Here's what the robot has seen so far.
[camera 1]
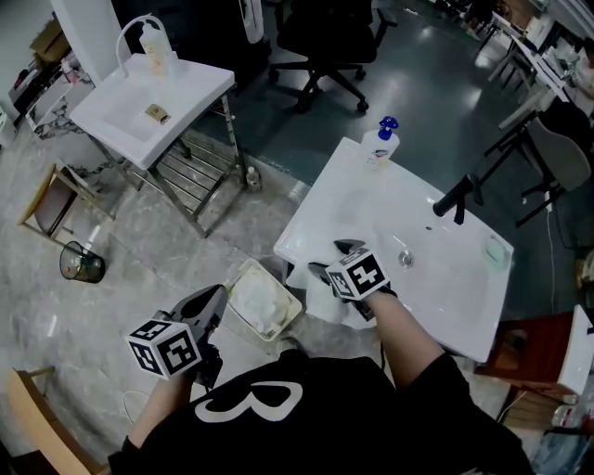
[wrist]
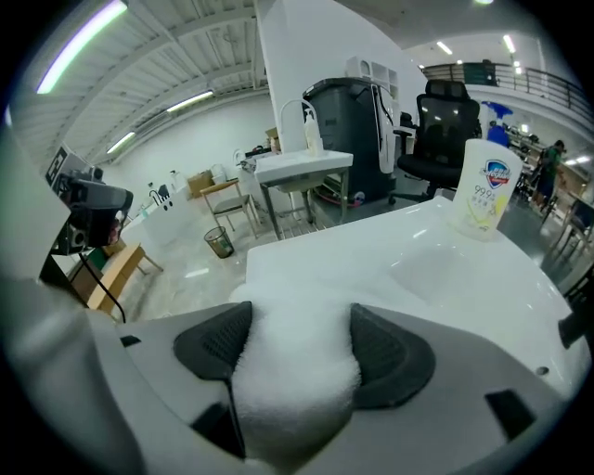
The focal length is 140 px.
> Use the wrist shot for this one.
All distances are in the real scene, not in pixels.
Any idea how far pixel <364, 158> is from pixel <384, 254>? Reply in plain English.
About 1.14 meters apart.
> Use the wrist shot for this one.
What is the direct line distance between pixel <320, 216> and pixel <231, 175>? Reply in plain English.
Estimated: 4.28 meters.
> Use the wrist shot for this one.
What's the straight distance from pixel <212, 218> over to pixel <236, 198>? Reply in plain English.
They're about 1.17 meters apart.
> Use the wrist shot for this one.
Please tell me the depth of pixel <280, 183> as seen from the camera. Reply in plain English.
Looks like 0.62 meters.
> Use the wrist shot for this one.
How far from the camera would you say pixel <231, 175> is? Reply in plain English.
About 4.25 meters.
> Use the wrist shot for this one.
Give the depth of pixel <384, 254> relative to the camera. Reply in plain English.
Looks like 0.15 meters.
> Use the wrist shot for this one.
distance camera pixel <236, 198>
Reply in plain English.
Pixel <236, 198> sits about 1.52 meters away.
